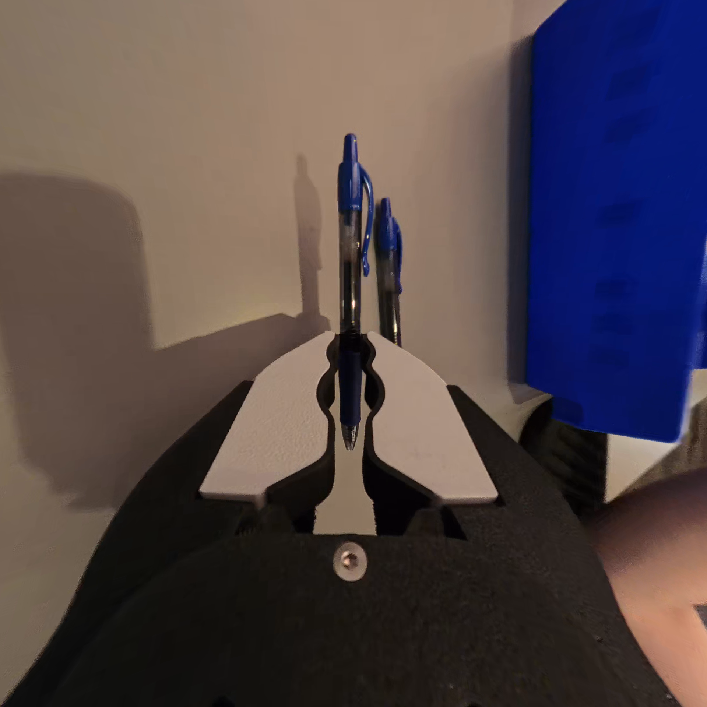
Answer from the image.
The camera's distance to the blue pen at [350, 244] comes out to 12.8 cm.
Depth-wise, of the blue bin at [612, 214] and the pale tabletop at [115, 115], the nearer is the pale tabletop.
The estimated depth of the spot at [39, 388] from the camera is 12.1 cm.
How much farther the spot at [667, 465] is than the spot at [163, 36] from the camera: 224.1 cm.
From where the picture was taken, the spot at [526, 210] is about 23.2 cm away.
When the spot at [416, 278] and the spot at [43, 526] are compared by camera distance, the farther is the spot at [416, 278].
The depth of the spot at [336, 510] is 19.6 cm.
